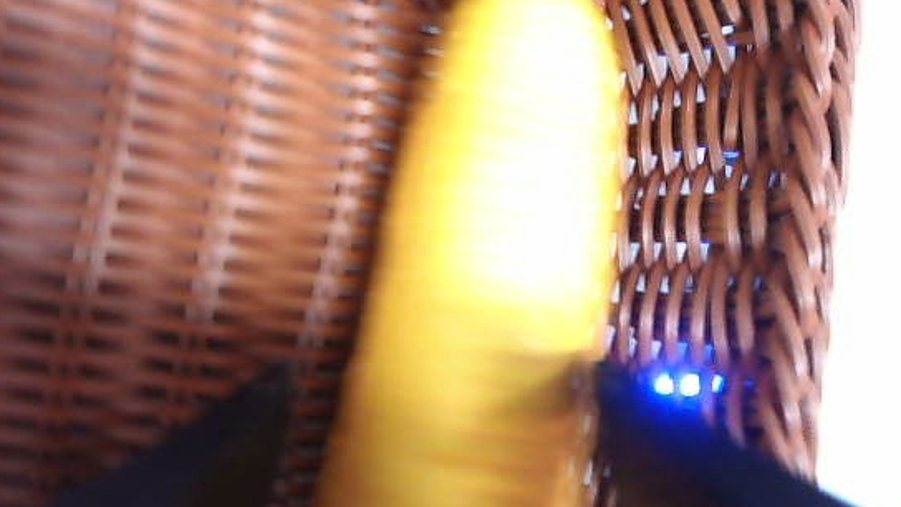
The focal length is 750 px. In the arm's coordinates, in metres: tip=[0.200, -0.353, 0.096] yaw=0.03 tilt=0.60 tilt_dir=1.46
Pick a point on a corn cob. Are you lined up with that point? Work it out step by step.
Corn cob: pixel (489, 332)
Spot straight below the gripper: (441, 384)
Offset right in the image ≈ 0.008 m
Offset up in the image ≈ 0.010 m
Image right, in the arm's axes = (cos(yaw), sin(yaw)) = (cos(0.03), sin(0.03)) = (1.000, 0.030)
Image up, in the arm's axes = (-sin(yaw), cos(yaw)) = (-0.030, 1.000)
Move = offset right * image right + offset up * image up = 0.008 * (1.000, 0.030) + 0.010 * (-0.030, 1.000) = (0.008, 0.010) m
New position = tip + move = (0.200, -0.353) + (0.008, 0.010) = (0.208, -0.343) m
Length of the move = sqrt(0.008^2 + 0.010^2) = 0.013 m
Lined up (within 0.02 m)? 0.013 < 0.02, so yes
